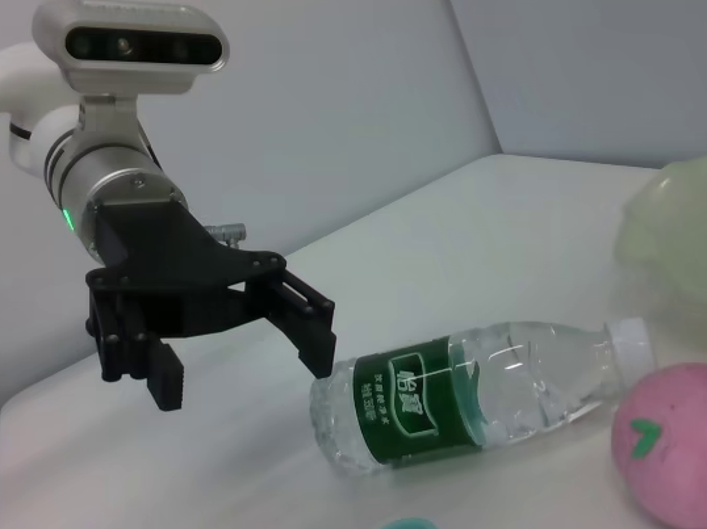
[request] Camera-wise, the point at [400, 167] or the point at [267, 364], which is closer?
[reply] The point at [267, 364].
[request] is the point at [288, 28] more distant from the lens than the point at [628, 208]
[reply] Yes.
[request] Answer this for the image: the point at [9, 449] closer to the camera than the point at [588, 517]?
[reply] No.
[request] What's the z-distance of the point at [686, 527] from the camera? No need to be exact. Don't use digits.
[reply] Three hundred fifteen millimetres.
